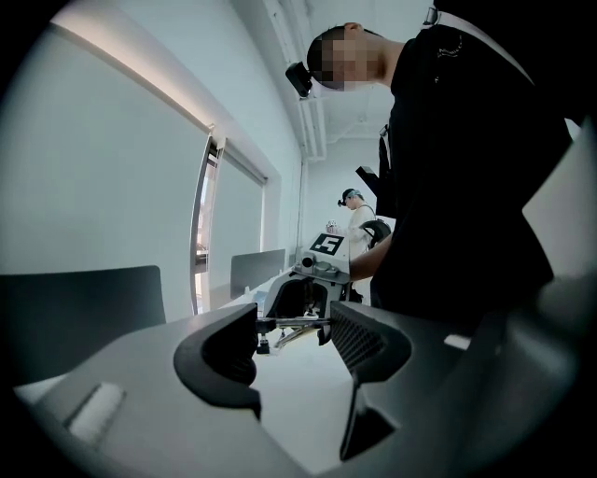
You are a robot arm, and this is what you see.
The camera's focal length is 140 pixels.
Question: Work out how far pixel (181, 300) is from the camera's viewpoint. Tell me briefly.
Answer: In this image, the depth of pixel (181, 300) is roughly 53.2 centimetres.

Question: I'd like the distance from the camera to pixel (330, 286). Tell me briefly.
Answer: From the lens, pixel (330, 286) is about 20.9 centimetres away.

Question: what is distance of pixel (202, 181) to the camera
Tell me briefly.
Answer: Seen from the camera, pixel (202, 181) lies at a depth of 63.2 centimetres.

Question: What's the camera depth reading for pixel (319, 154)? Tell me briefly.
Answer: Along the camera's viewing axis, pixel (319, 154) is 232.9 centimetres out.

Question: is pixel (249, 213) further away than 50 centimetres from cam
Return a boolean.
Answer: True

